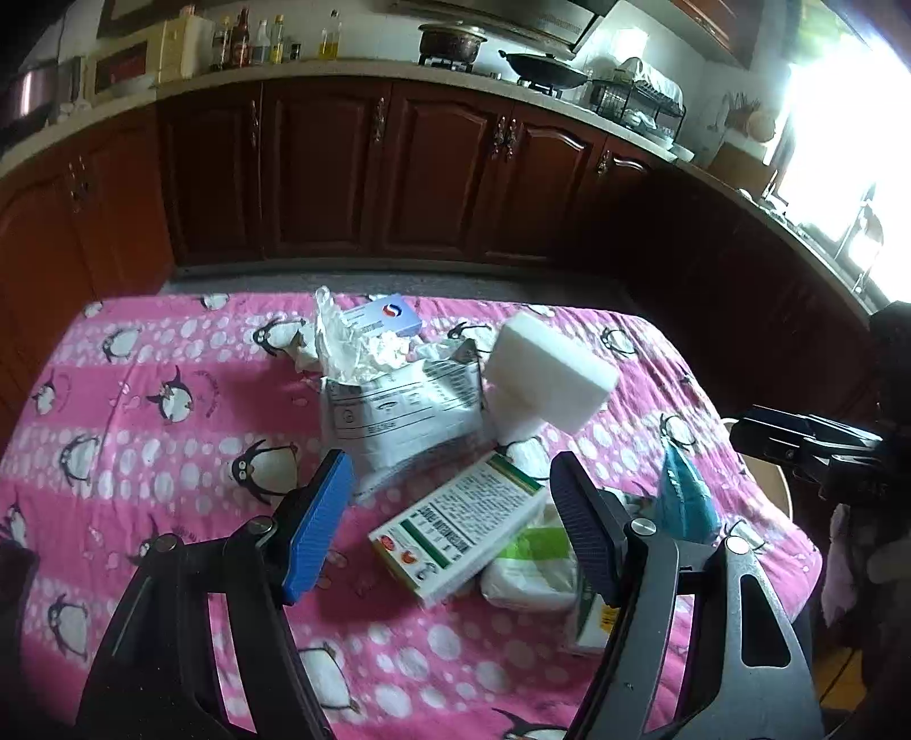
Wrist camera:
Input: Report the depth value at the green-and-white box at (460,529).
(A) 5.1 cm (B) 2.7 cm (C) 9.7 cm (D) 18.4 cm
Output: (D) 18.4 cm
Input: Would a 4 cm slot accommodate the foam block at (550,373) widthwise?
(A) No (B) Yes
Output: (A) No
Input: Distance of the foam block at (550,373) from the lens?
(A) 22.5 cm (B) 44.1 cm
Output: (A) 22.5 cm
